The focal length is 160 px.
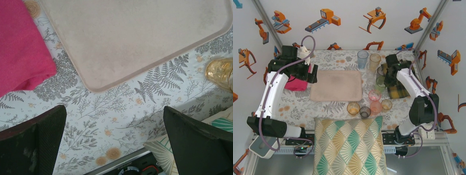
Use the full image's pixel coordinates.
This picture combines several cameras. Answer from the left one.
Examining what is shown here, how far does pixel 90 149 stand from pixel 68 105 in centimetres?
13.8

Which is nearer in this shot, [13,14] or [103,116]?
[13,14]

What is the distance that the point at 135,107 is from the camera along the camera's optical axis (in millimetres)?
410

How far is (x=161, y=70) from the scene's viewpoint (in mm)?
394

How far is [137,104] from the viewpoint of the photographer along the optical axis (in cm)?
40.9

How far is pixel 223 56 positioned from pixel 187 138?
0.39m

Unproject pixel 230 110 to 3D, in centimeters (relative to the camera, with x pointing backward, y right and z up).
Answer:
(-36.5, 26.2, -5.4)

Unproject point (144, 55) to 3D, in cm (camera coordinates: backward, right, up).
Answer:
(-37.7, 6.6, 7.6)

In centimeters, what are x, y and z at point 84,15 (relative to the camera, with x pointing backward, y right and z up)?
(-34.2, -7.0, 15.6)

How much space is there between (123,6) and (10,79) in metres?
0.28

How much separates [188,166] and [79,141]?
14.25 inches

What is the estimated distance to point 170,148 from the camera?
13.54 inches

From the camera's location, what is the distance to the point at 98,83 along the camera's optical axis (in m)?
0.38

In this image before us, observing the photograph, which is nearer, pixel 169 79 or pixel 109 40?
pixel 109 40

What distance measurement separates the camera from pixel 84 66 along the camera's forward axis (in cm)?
36.8

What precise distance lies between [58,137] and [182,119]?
9.6cm

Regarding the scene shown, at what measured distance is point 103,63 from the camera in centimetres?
37.1

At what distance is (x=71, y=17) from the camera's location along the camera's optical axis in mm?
340

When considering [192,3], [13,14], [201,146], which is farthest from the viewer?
[192,3]

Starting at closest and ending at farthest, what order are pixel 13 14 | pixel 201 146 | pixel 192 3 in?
pixel 201 146
pixel 13 14
pixel 192 3

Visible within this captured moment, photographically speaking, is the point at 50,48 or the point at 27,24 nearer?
the point at 27,24

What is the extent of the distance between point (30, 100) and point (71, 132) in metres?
0.13

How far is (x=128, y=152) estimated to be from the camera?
1.448 feet
